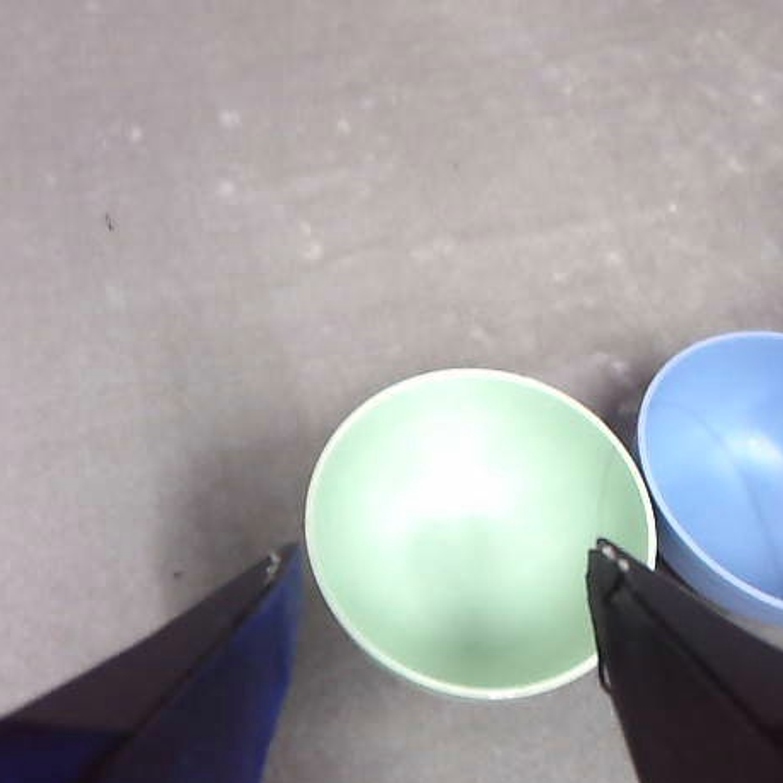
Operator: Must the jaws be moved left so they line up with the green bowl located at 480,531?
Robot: no
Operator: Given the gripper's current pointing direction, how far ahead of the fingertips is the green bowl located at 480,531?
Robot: Something like 0.239 metres.
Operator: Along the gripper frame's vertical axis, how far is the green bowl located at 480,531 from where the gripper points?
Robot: Shift 0.128 metres down.
